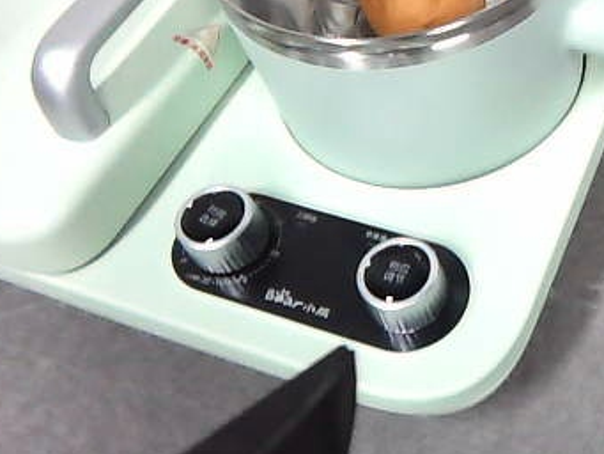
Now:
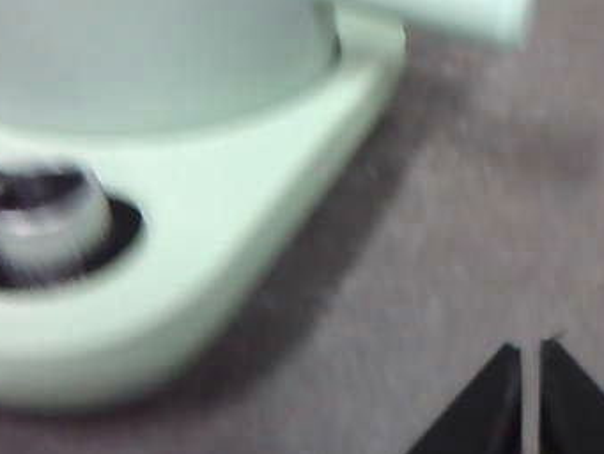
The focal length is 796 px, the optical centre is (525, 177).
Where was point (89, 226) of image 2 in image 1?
[434, 290]
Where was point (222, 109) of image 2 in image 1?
[505, 153]
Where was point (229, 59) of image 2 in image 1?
[510, 120]
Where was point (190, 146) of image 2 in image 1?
[485, 187]
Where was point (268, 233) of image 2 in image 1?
[555, 267]
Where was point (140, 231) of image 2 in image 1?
[467, 284]
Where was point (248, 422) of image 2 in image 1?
[553, 405]
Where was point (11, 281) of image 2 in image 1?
[392, 340]
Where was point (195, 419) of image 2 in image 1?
[515, 401]
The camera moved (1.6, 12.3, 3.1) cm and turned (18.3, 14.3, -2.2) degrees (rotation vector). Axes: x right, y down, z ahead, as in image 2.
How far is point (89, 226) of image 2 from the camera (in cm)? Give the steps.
Match in image 1: (434, 290)
Lens distortion: small
Without the rotation = (434, 290) rotated by (-18.3, -14.3, 2.2) degrees = (187, 583)
Parallax in y = 583 − 226 = 357 px
Pixels from centre = 583 − 177 = 406 px
Depth = (focal length × move down − pixels from centre × move ahead) / parallax = (796 × 12.3 − 406 × 3.1) / 357 = (9790.8 − 1258.6) / 357 = 8532.2 / 357 = 23.9 cm
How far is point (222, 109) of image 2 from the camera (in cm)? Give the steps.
Match in image 1: (505, 153)
Lens distortion: small
Without the rotation = (505, 153) rotated by (-18.3, -14.3, 2.2) degrees = (289, 415)
Parallax in y = 415 − 109 = 306 px
Pixels from centre = 415 − 177 = 238 px
Depth = (focal length × move down − pixels from centre × move ahead) / parallax = (796 × 12.3 − 238 × 3.1) / 306 = (9790.8 − 737.8) / 306 = 9053 / 306 = 29.6 cm
